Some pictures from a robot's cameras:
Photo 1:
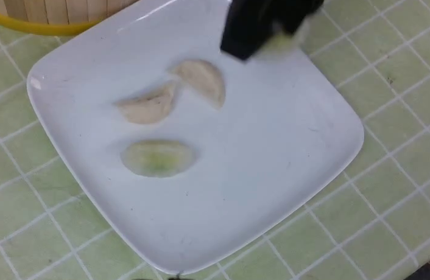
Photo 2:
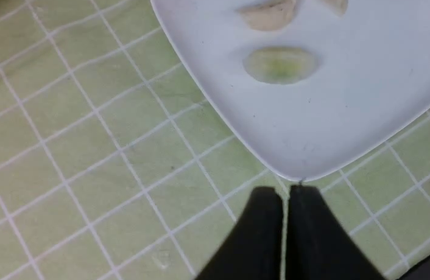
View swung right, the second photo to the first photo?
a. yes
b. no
a
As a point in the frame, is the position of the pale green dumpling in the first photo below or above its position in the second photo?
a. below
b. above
a
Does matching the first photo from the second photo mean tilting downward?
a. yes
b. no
b
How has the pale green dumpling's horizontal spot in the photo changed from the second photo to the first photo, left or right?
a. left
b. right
a
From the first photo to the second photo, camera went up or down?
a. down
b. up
a
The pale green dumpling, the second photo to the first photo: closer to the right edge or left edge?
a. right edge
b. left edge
b
